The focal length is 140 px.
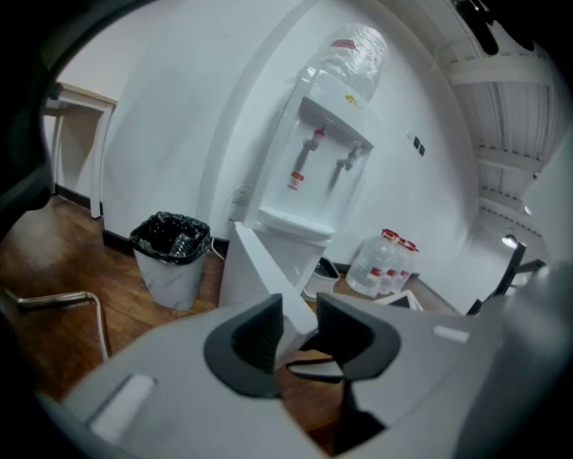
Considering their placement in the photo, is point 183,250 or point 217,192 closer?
point 183,250

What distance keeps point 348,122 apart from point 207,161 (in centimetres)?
45.1

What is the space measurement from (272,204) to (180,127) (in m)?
0.422

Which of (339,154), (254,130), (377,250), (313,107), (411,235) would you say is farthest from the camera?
(411,235)

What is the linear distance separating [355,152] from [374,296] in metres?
1.061

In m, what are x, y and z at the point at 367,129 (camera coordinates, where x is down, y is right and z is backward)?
(-0.273, 0.220, -0.284)

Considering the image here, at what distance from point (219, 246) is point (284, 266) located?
50.8cm

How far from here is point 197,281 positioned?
1.332ft

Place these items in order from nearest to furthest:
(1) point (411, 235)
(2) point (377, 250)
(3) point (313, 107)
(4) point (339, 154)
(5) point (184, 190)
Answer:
(3) point (313, 107), (4) point (339, 154), (5) point (184, 190), (2) point (377, 250), (1) point (411, 235)

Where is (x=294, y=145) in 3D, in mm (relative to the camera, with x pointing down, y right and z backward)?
(-205, 19, -296)

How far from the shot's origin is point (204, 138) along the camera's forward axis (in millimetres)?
362

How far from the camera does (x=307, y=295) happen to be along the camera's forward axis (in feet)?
2.091

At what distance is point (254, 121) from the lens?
21.99 inches

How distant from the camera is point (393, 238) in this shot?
851 millimetres

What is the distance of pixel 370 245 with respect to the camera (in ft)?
2.998

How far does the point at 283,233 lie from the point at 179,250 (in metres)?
0.381

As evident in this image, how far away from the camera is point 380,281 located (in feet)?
2.853

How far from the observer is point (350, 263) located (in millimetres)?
1062

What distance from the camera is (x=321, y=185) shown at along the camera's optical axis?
0.359 m

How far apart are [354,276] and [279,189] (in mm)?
935

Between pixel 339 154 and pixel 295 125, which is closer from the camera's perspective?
pixel 295 125

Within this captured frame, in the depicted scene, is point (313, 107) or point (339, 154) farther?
point (339, 154)

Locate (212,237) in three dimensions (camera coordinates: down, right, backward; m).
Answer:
(0.046, -0.439, -0.751)
